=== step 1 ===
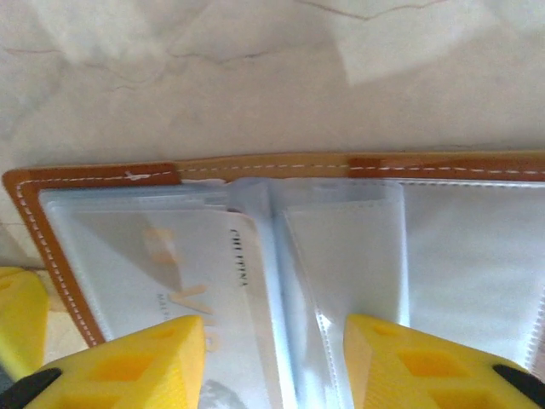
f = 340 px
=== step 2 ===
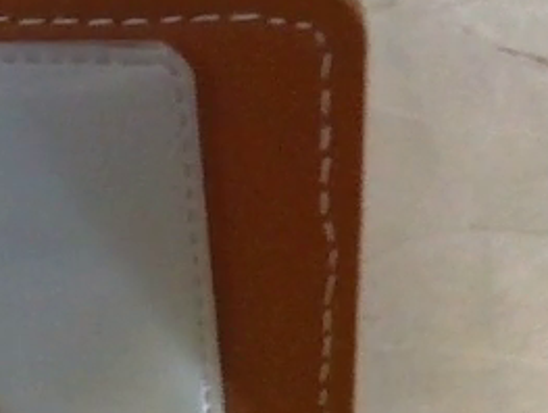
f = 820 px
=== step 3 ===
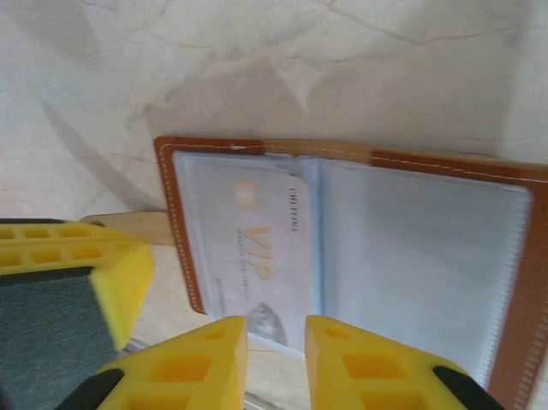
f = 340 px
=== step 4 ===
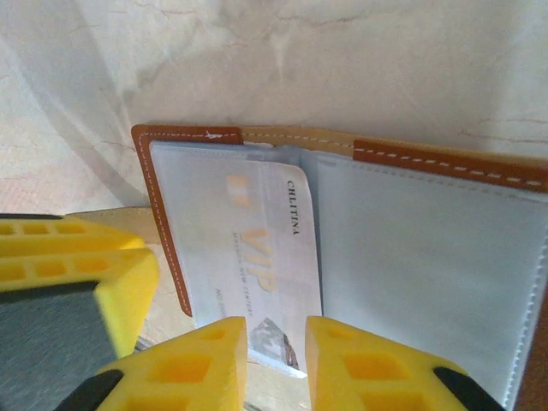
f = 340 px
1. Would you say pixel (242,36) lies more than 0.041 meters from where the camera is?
Yes
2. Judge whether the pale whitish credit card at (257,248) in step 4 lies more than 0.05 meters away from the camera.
Yes
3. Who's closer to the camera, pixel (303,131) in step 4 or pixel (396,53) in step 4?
Pixel (396,53) in step 4
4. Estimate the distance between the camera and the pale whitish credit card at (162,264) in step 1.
0.097 meters
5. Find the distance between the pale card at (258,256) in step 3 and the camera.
0.147 meters
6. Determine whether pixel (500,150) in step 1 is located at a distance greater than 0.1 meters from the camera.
No
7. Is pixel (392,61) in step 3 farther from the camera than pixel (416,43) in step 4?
Yes
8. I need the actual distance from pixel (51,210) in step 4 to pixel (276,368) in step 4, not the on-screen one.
0.196 meters
